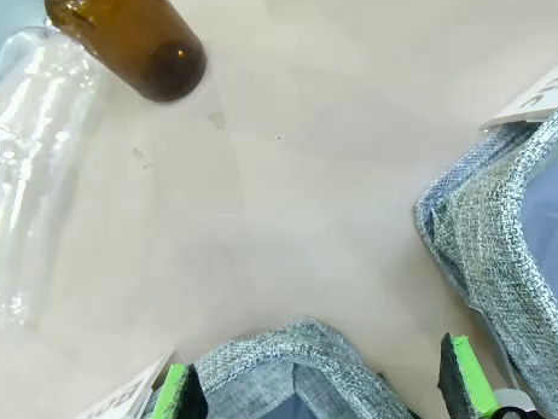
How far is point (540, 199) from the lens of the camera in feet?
0.72

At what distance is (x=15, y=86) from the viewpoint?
1.070 feet

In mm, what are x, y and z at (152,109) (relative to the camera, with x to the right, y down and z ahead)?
(-87, -70, 288)

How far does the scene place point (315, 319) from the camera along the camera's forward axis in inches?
9.53

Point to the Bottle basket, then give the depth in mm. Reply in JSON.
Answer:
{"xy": [284, 353], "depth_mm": 184}

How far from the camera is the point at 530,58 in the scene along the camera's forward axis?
24.1 cm

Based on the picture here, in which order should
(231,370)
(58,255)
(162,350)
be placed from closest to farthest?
1. (231,370)
2. (162,350)
3. (58,255)

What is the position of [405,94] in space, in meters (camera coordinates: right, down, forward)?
(0.076, -0.071, 0.254)

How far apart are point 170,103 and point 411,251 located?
182 mm

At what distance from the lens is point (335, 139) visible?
258 millimetres

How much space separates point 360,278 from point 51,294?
0.705 feet

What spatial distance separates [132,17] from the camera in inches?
7.87

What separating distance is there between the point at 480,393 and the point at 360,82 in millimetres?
206

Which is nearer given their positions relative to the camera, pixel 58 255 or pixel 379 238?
pixel 379 238

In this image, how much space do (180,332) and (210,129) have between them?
5.07 inches

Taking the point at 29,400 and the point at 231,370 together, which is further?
the point at 29,400

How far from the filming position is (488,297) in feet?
0.51

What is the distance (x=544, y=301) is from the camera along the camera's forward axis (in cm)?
11.4
